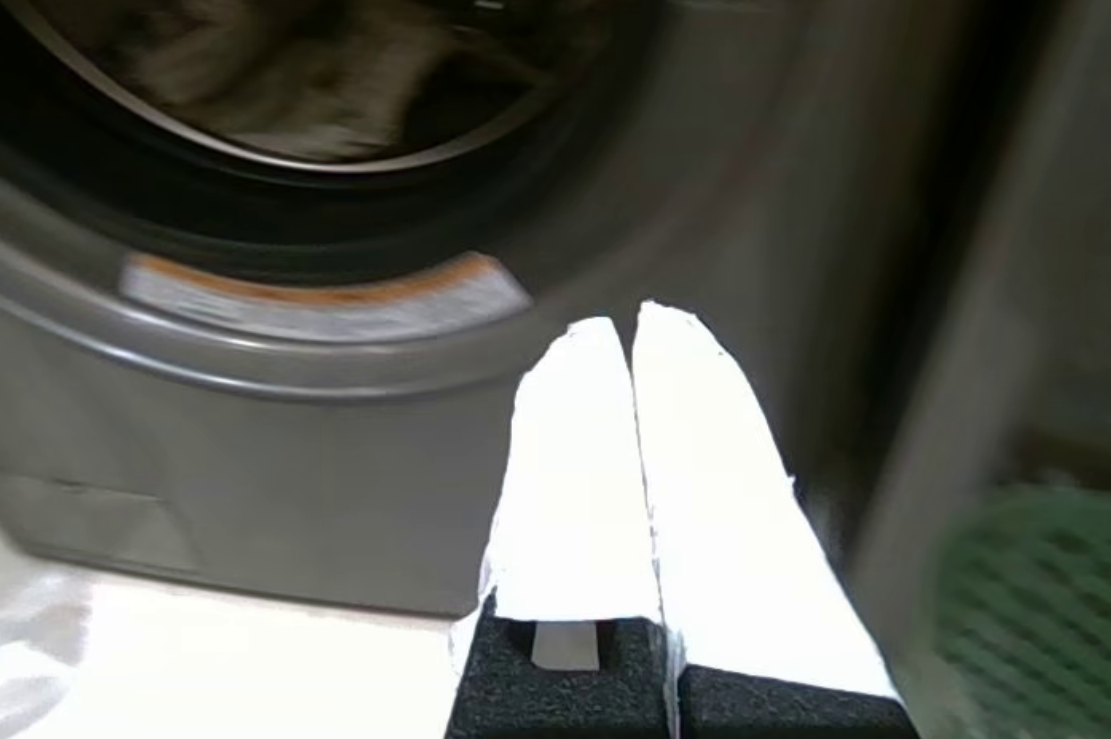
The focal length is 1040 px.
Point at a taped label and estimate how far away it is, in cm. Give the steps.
Pixel: (464, 293)
Opposite edges: (129, 297), (529, 297)
Size in pixels = 529 - 129 = 400 px
True size ~ 25.0 cm
Depth = focal length * true size / size in pixels = 1040 * 25.0 / 400 = 65.0 cm
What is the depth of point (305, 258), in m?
0.610
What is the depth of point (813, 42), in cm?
43.5
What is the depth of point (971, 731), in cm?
72.6
